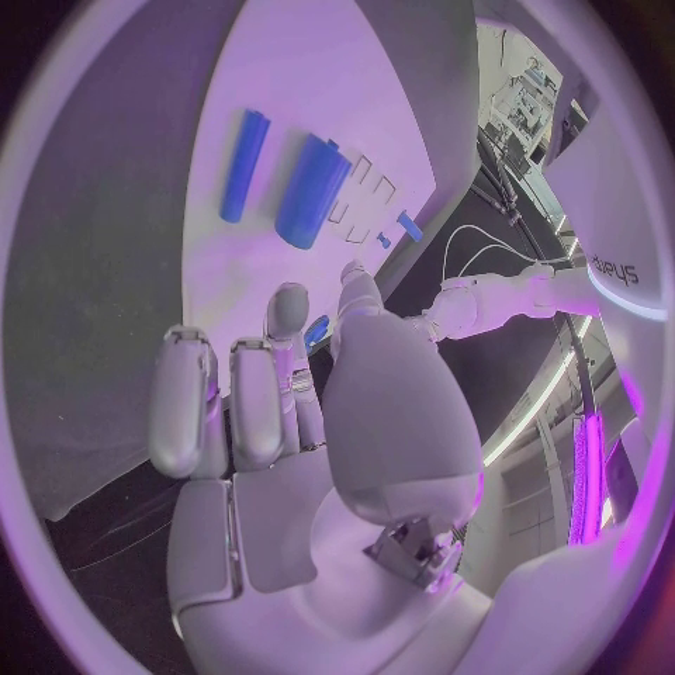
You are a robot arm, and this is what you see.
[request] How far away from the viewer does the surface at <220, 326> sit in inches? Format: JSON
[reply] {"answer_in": 6.8}
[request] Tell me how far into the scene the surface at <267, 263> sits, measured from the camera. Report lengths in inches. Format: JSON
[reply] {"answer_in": 6.5}
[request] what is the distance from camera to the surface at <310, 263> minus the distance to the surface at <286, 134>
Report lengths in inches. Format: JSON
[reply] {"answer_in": 5.0}
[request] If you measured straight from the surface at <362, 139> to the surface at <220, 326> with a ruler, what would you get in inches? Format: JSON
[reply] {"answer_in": 7.5}
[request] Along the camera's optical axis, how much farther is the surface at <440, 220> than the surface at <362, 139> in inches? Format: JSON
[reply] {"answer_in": 15.8}
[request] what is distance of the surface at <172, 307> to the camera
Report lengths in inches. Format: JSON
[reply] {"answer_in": 4.6}
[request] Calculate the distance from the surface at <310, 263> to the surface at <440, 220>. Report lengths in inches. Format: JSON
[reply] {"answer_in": 21.9}
